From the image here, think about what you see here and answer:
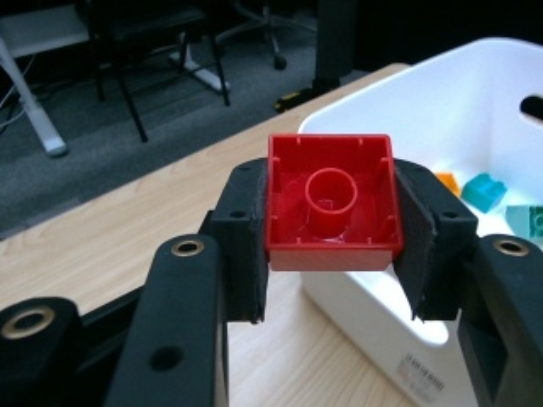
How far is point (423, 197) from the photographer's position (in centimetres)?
8.5

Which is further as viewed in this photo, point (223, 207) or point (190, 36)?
point (190, 36)

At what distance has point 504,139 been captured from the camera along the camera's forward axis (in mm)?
345

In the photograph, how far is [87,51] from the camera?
6.494 feet

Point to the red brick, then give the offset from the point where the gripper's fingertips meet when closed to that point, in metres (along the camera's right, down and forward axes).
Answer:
(331, 199), offset (0.004, 0.003, 0.005)

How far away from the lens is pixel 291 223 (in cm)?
10.8

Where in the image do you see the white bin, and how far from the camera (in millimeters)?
[474,94], 332 millimeters

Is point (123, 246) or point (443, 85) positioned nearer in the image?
point (443, 85)

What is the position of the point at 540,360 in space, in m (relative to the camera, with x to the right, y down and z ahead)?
(0.037, 0.022, 0.047)

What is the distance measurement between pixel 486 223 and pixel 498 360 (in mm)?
325

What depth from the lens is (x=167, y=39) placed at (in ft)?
7.091

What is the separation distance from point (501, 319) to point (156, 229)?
0.334 m

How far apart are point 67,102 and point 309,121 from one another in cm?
198.1

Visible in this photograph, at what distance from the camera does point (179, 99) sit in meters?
1.878

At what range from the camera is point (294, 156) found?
0.115 meters

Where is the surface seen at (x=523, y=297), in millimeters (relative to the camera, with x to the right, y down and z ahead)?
(42, 16, 57)

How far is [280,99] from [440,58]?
1.586m

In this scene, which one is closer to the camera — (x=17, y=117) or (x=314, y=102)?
(x=314, y=102)

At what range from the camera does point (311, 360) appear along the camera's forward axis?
0.869 ft
